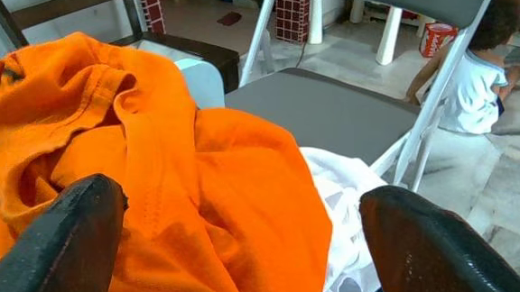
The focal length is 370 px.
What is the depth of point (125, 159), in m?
0.17
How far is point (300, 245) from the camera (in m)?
0.15
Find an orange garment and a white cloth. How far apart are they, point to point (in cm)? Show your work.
Orange garment: pixel (217, 285), depth ≈ 11.1 cm
White cloth: pixel (471, 110), depth ≈ 123.8 cm
Offset across the image ≈ 85.6 cm
Depth offset = 123.8 − 11.1 = 112.7 cm
Straight-line distance = √(offset across the image² + depth offset²) = √(85.6² + 112.7²) = 141.5 cm
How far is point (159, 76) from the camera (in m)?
0.24
